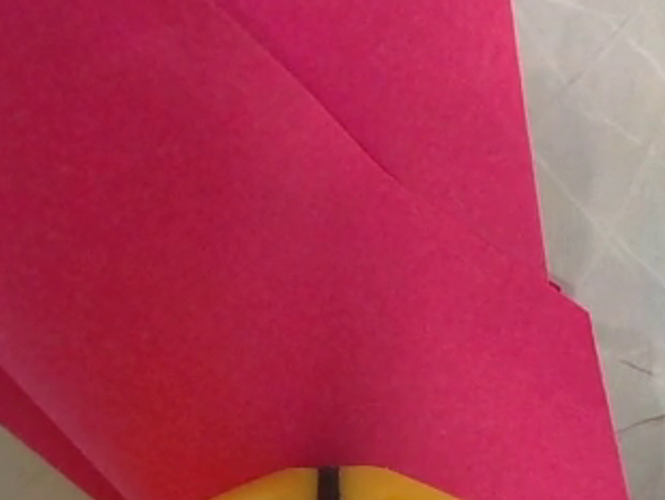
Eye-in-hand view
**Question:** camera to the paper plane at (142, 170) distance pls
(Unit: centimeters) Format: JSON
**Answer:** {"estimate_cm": 7.2}

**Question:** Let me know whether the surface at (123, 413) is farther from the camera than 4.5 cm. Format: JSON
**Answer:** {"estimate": true}

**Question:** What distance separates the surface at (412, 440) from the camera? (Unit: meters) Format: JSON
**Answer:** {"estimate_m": 0.096}

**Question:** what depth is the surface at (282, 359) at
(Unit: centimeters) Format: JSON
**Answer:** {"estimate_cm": 8.5}

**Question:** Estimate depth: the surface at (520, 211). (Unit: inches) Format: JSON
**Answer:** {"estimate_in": 3.7}

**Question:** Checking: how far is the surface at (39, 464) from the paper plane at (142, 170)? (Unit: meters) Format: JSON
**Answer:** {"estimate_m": 0.029}

